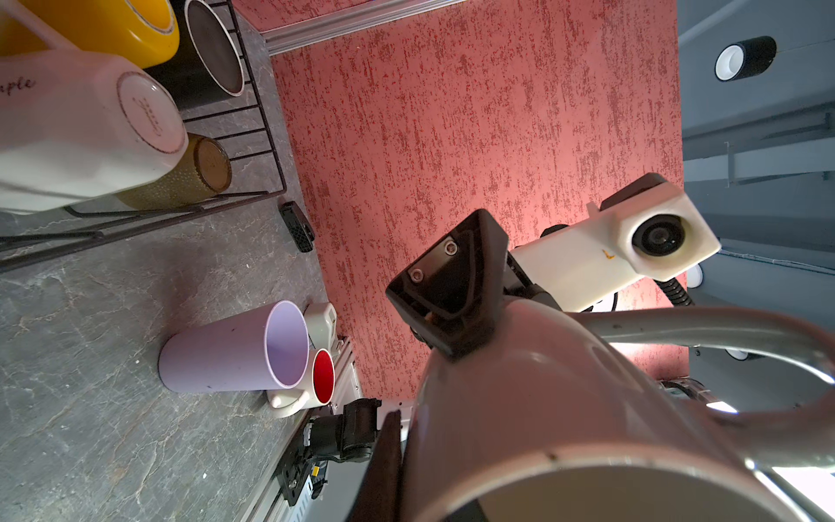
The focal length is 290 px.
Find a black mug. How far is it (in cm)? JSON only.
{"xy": [201, 77], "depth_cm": 27.5}
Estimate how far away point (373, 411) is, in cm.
52.2
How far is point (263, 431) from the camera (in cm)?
44.1
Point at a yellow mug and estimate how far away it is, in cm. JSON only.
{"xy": [131, 29], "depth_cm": 20.6}
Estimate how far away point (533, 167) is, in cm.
74.4
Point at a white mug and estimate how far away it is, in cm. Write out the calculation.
Location: (311, 394)
Edge pixels: (277, 415), (333, 364)
Apparent span = √((333 − 277)² + (415 − 364)²) = 76 px
Physical span ≈ 11.6 cm
Depth = focal length × physical span ÷ apparent span = 290 × 11.6 ÷ 76 = 44.3 cm
